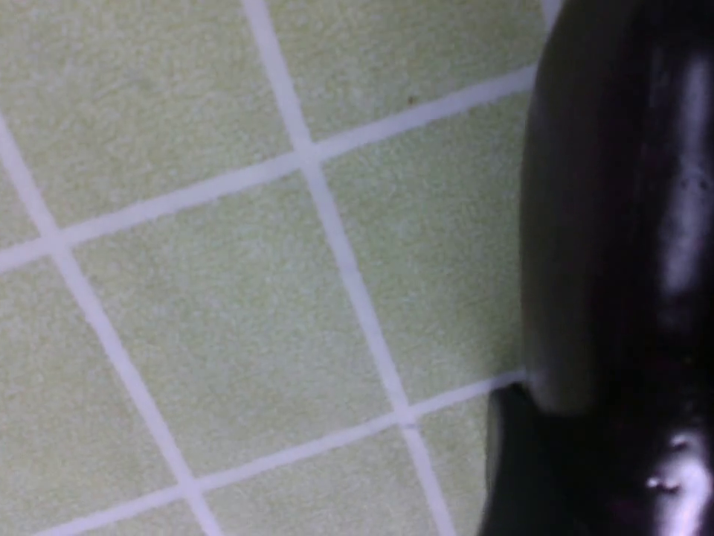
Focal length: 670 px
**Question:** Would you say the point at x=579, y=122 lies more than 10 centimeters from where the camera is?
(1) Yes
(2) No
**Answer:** 2

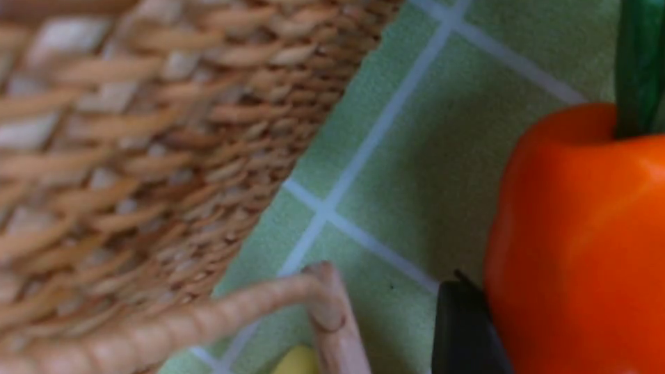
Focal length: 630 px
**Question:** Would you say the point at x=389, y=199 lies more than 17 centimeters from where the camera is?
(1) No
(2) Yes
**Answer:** 1

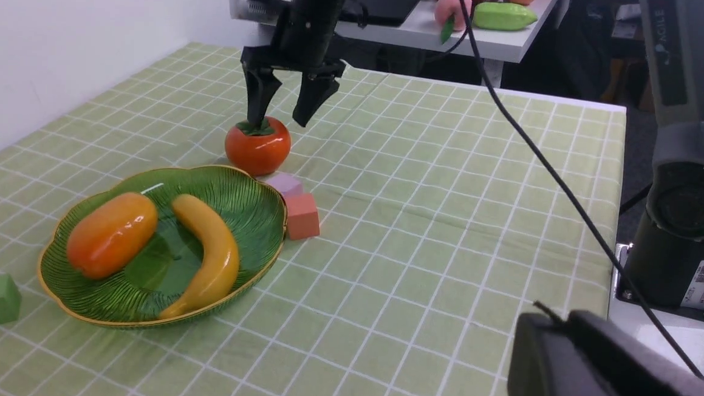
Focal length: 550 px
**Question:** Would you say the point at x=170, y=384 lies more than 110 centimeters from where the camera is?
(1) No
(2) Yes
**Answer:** 1

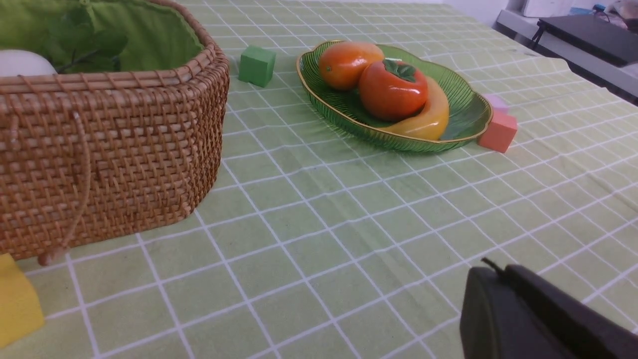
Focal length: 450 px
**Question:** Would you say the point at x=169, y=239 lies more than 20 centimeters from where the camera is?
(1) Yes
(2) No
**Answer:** 1

